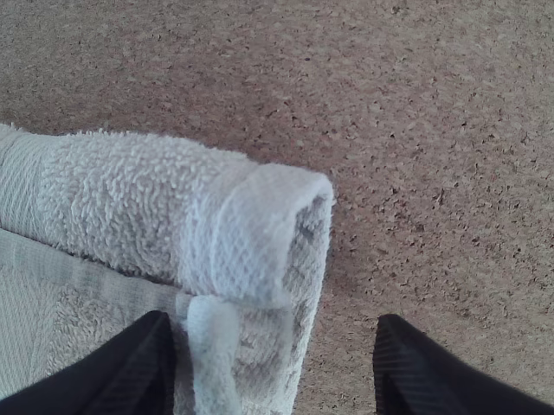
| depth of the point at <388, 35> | 10.2 centimetres. |
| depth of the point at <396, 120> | 10.5 centimetres. |
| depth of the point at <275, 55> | 10.8 centimetres. |
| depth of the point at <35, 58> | 11.9 centimetres. |
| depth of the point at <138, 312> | 10.2 centimetres. |
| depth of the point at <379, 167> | 10.8 centimetres. |
